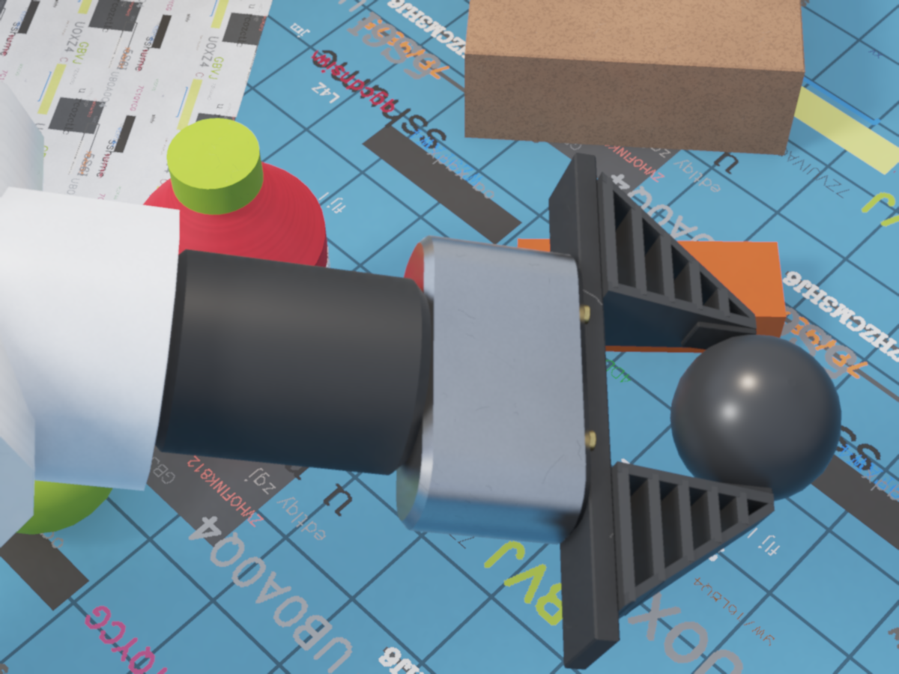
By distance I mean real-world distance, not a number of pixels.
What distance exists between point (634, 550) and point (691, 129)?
0.342 m

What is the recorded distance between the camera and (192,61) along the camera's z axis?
73.3cm

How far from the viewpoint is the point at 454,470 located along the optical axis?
14.45 inches

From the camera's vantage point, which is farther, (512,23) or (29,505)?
(512,23)

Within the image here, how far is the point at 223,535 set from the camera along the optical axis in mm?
597

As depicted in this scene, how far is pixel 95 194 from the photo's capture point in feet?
2.263

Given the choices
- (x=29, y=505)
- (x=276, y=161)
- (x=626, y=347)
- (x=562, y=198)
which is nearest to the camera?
(x=29, y=505)

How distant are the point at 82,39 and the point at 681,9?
0.273m

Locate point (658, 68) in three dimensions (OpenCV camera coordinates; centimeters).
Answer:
(8.6, -11.0, 66.2)

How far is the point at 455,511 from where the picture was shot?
0.370m

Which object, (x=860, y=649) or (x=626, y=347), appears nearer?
(x=860, y=649)

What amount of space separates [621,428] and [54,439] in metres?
0.312

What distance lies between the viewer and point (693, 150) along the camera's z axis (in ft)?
2.300

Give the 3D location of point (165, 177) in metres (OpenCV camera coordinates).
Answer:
(-0.122, -0.069, 0.695)

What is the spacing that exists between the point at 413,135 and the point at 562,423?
349 millimetres

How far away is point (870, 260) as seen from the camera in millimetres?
668

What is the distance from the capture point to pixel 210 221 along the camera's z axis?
20.79 inches
